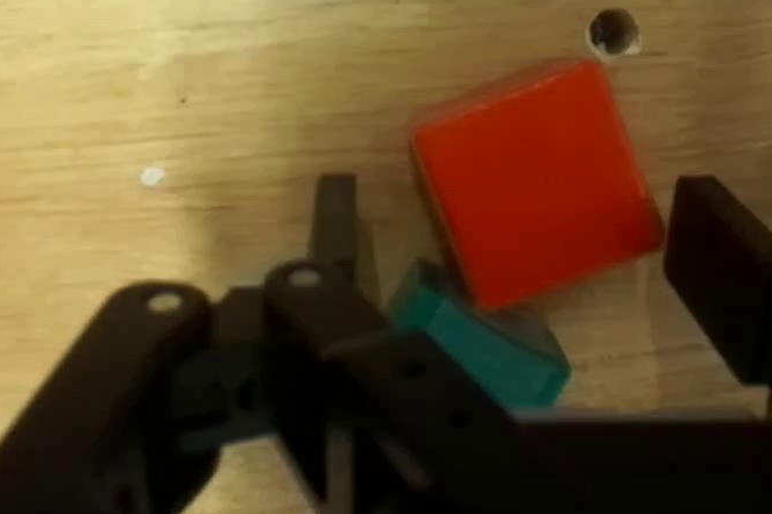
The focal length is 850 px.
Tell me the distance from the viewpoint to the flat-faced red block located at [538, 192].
About 0.146m.
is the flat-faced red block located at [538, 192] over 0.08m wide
No.
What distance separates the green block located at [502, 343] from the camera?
About 0.160m.
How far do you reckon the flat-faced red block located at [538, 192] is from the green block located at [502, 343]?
About 0.032m.
